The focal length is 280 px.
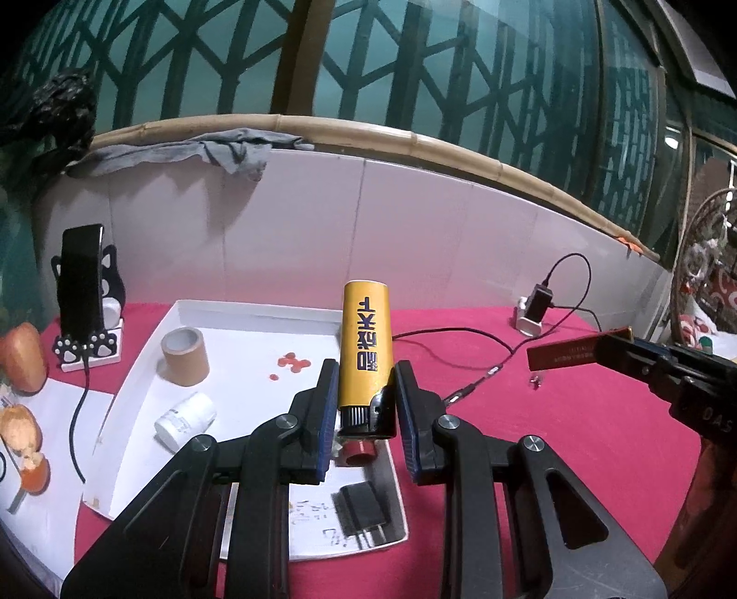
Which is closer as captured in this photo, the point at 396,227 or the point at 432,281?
the point at 396,227

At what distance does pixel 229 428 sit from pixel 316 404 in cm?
21.1

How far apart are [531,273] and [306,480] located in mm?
675

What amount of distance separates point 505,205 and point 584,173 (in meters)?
0.526

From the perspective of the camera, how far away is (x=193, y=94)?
0.393 meters

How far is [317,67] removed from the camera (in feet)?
1.189

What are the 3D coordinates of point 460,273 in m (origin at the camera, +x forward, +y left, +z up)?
(0.525, -0.184, 0.054)

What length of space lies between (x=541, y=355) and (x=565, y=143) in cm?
98.6

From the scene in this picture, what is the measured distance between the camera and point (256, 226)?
379mm

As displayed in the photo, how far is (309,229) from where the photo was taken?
40.5 cm

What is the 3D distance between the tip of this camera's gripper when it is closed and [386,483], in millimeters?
137

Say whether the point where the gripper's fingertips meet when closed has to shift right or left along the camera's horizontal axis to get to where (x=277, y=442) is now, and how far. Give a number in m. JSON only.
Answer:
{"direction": "left", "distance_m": 0.024}

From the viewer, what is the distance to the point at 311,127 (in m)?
0.356

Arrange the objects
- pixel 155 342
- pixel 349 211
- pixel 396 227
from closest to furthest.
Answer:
pixel 155 342 → pixel 349 211 → pixel 396 227

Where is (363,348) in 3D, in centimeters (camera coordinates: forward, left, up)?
(12.2, 0.1, -2.0)

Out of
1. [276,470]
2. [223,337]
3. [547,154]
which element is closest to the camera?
[276,470]

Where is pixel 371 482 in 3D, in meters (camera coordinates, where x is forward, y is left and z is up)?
(0.222, -0.007, -0.164)

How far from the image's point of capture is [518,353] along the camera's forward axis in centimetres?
44.8

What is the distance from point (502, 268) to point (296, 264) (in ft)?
1.371

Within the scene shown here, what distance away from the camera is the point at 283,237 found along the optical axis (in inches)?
15.72

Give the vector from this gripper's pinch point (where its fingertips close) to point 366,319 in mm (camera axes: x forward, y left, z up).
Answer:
(1, -1, 27)

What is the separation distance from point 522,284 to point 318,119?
550mm

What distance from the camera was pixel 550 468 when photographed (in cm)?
5.4

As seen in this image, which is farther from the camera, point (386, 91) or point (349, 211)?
point (386, 91)

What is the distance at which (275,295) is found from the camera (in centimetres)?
44.0

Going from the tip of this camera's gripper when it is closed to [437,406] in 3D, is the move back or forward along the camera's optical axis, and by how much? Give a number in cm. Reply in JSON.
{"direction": "back", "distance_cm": 4.1}

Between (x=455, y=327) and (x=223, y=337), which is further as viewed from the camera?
(x=455, y=327)
